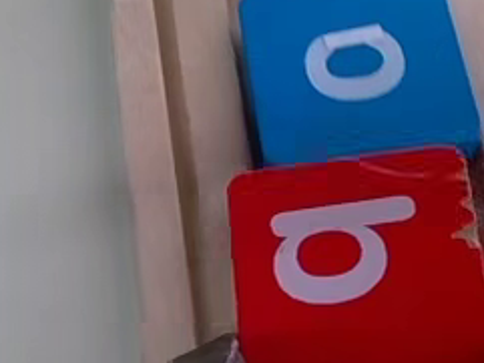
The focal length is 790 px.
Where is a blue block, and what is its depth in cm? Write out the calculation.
Location: (356, 61)
Edge pixels: (250, 89), (463, 57)
Size in pixels = √((463 − 250)² + (89 − 57)²) = 215 px
Real size ≈ 3.0 cm
Distance = focal length × real size / size in pixels = 790 × 3.0 / 215 = 11.0 cm
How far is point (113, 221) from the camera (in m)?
0.11
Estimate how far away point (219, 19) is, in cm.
12.0
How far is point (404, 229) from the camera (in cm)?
9.6
